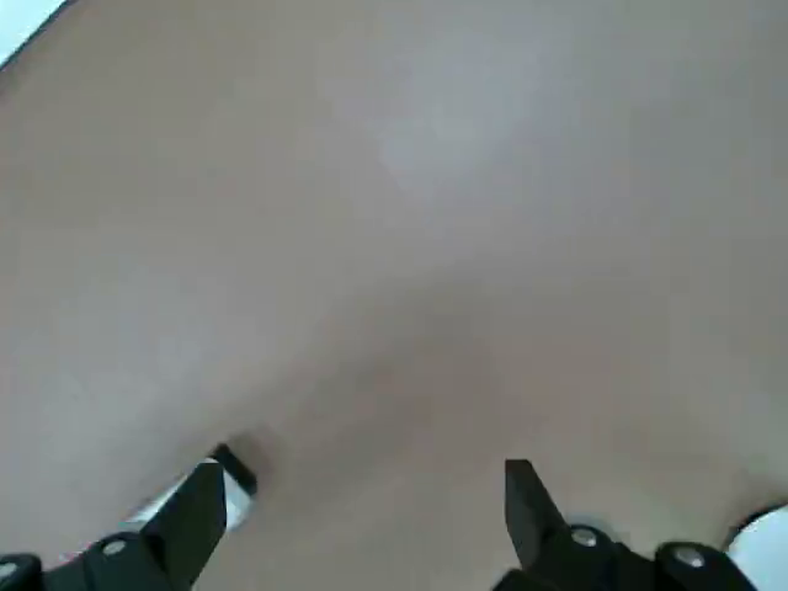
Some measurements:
The control box @ (238, 491): how far in front of the fingers, along the direction the hand points? Use a full sentence. The control box @ (238, 491) lies ahead of the gripper tips, along the gripper axis, by 35.8cm.
Would you say the control box @ (238, 491) is left or right of the gripper? Use a full sentence. For alignment with the control box @ (238, 491), the direction of travel is left.
image from the wrist: is it up or down to get on the control box @ (238, 491)
Use a full sentence. For the jaws to point directly at the control box @ (238, 491), the camera frame direction is down.
